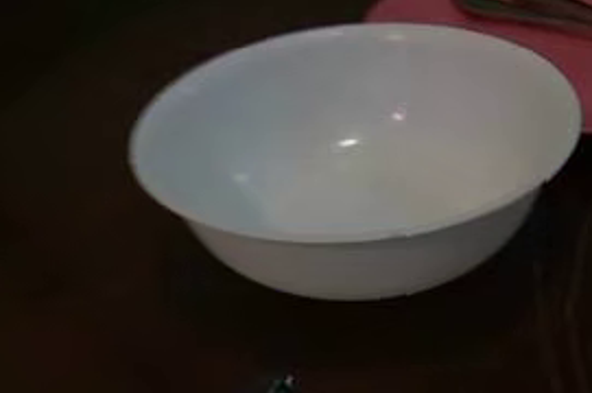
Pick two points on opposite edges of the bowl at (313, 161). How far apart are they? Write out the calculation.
Physical size ≈ 14.8 cm
Opposite edges: (132, 161), (562, 161)
Size in pixels = 562 − 132 = 430 px
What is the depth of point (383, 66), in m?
0.386
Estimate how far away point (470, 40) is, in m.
0.378
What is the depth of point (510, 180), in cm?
34.1
